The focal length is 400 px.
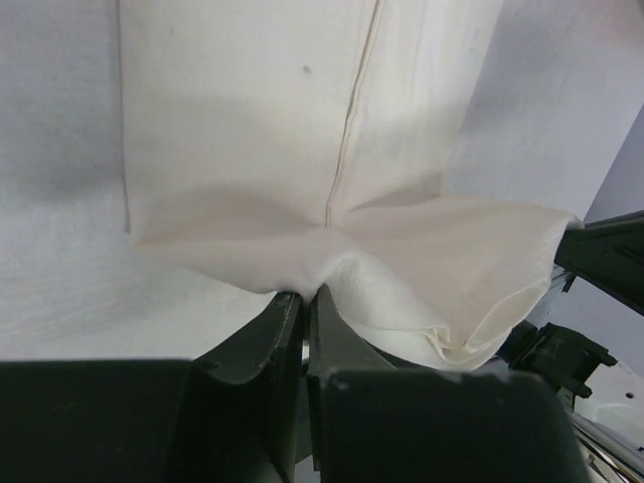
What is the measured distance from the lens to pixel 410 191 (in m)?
0.32

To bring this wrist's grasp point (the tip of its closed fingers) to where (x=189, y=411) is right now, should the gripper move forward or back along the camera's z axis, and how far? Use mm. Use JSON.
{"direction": "back", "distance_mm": 116}

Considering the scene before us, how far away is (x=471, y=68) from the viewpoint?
0.29 meters

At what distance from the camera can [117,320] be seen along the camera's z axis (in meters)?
0.22

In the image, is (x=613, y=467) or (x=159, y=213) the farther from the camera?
(x=613, y=467)

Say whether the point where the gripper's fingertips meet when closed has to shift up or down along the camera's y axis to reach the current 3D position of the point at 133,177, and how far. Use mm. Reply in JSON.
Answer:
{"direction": "up", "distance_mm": 49}

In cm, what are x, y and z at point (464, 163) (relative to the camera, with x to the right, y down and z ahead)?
(12.7, -7.3, 34.7)

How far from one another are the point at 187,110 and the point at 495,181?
1.043ft

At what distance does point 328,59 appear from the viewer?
21.9cm

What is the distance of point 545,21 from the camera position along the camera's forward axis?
1.054 feet

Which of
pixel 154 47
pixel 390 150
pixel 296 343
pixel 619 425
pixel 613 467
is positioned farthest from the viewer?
pixel 613 467

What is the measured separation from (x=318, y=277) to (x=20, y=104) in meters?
0.13

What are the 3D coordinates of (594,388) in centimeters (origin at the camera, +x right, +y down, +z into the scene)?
(29.4, 15.3, 41.9)

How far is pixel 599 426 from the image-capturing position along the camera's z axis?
42.6 cm

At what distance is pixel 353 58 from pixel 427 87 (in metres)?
0.07

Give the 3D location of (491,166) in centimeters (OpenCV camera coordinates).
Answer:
(16.5, -7.6, 37.8)

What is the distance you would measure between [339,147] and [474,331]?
13.8cm

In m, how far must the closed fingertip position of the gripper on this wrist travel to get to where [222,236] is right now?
0.09

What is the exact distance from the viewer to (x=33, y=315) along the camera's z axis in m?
0.19

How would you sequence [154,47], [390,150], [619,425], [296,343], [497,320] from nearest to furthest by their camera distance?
[296,343] → [154,47] → [497,320] → [390,150] → [619,425]

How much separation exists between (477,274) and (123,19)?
0.643 ft

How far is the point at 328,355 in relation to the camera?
8.0 centimetres

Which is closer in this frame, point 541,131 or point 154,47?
point 154,47

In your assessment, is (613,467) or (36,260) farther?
(613,467)

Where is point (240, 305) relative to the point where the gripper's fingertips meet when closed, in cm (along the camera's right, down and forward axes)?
(-4.8, 2.3, 11.7)

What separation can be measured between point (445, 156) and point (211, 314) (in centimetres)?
22.1

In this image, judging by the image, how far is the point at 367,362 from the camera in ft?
0.25
